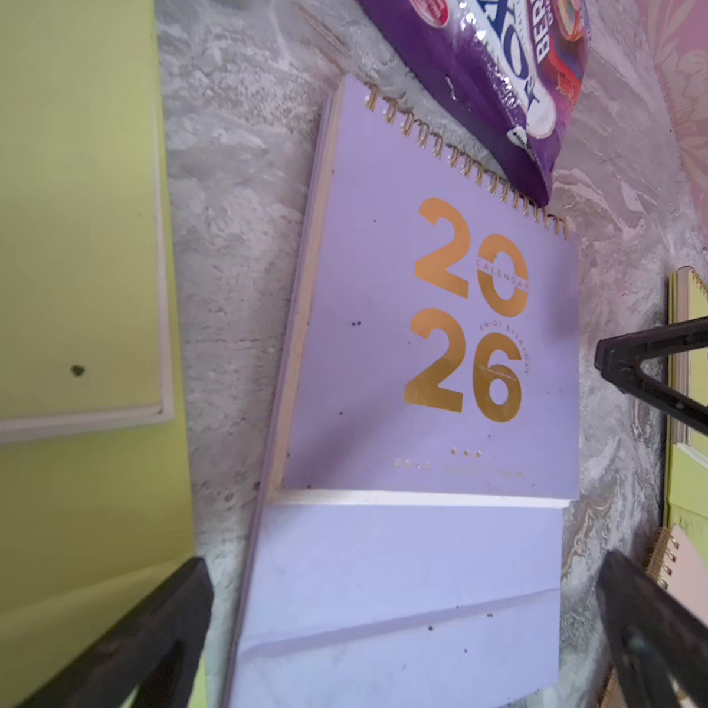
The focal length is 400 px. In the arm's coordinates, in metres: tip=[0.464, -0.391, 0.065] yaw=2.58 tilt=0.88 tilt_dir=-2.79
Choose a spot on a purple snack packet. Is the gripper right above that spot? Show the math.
Purple snack packet: at (495, 55)
Spot straight below the gripper: (332, 537)
Error right in the picture ≈ 0.055 m
Error up in the picture ≈ 0.178 m
Picture right, in the arm's axes = (cos(yaw), sin(yaw)) = (cos(2.58), sin(2.58)) = (-0.846, 0.533)
Picture up, in the arm's axes = (-sin(yaw), cos(yaw)) = (-0.533, -0.846)
Move = error right · picture right + error up · picture up = 0.055 · (-0.846, 0.533) + 0.178 · (-0.533, -0.846) = (-0.141, -0.121) m
Goal = tip + move = (0.464, -0.391) + (-0.141, -0.121) = (0.323, -0.512) m
Distance to move = √((-0.141)² + (-0.121)²) = 0.186 m
Lined up (within 0.02 m)? 0.186 ≥ 0.02, so no
